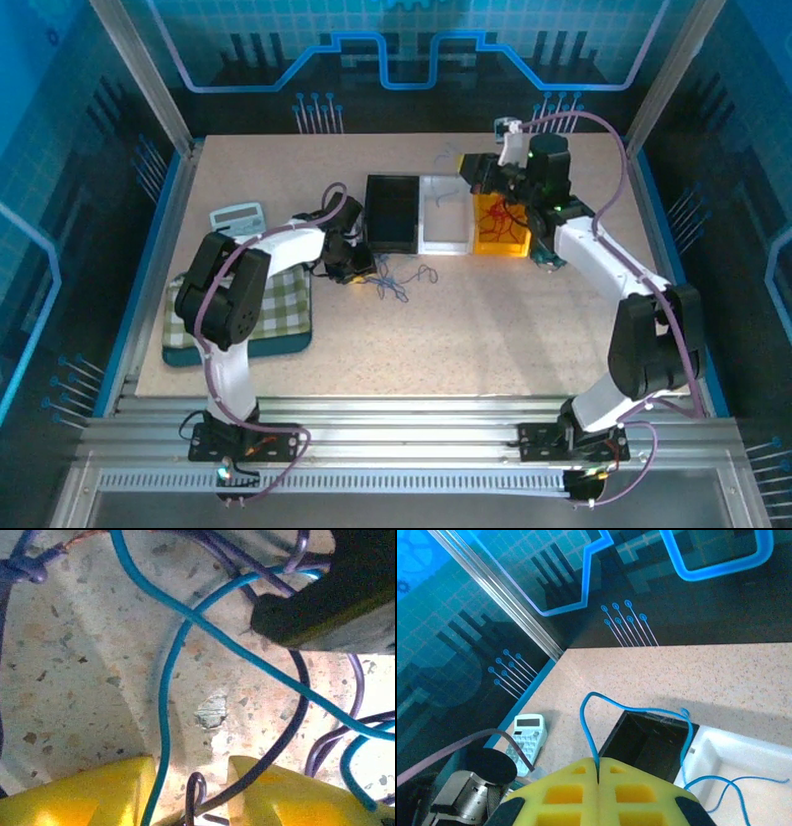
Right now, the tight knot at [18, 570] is 60 mm from the gripper tips.
